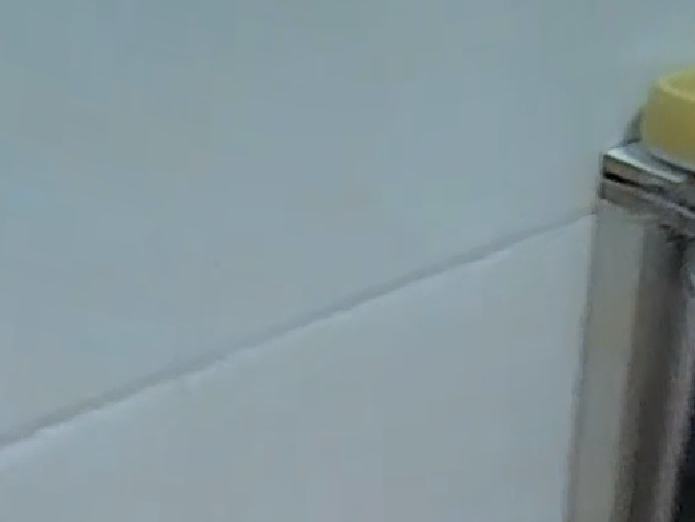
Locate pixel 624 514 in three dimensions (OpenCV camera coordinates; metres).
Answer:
(0.184, 0.169, 0.571)

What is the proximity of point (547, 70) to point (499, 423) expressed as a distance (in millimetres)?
237

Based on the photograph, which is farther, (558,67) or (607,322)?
(607,322)

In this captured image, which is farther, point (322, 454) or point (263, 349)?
point (322, 454)

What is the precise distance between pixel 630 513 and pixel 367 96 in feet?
1.198

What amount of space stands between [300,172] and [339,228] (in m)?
0.057

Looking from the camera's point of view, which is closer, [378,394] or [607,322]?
[378,394]

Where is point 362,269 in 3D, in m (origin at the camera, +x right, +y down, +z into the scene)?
(0.008, 0.005, 0.494)

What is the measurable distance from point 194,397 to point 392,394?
0.118 m

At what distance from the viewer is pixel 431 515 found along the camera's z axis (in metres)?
0.540

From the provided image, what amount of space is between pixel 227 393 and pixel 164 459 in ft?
0.145

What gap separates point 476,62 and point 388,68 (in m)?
0.040

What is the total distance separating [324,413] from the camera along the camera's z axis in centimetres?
45.5

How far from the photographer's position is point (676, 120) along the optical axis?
1.502 ft

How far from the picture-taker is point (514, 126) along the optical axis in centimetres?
41.0

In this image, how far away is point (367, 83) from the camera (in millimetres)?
338

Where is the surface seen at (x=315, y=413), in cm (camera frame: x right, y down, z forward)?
(-1.6, 7.8, 45.1)

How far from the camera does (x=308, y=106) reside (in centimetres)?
35.3

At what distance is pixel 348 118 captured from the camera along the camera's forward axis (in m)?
0.366

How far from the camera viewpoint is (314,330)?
424 mm

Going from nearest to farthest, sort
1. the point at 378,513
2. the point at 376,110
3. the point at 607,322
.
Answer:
the point at 376,110, the point at 378,513, the point at 607,322

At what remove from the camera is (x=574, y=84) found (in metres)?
0.406

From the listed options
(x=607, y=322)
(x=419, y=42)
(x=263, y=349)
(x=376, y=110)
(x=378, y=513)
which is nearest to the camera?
(x=419, y=42)
